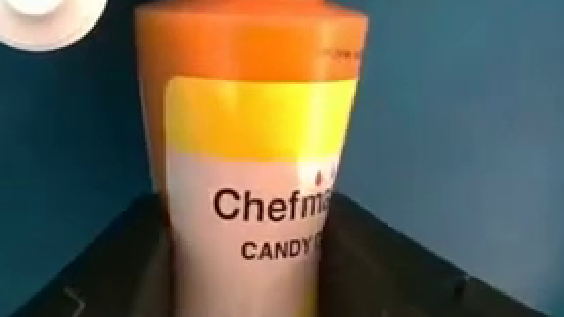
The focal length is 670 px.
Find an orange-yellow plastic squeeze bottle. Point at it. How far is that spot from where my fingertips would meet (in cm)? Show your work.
Where the fingertips would meet: at (254, 231), depth ≈ 10.9 cm
Orange-yellow plastic squeeze bottle: at (248, 48), depth ≈ 8.2 cm
Ahead = object depth - fingertip depth = 8.2 - 10.9 = -2.7 cm
Right of the fingertips ≈ -0.3 cm
Down from the fingertips ≈ -2.7 cm
Straight-line distance = √(ahead² + right² + down²) = √((-2.7)² + (-0.3)² + (-2.7)²) = 3.8 cm
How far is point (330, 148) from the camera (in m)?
0.090
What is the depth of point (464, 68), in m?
0.132
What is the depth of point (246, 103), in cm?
8.4
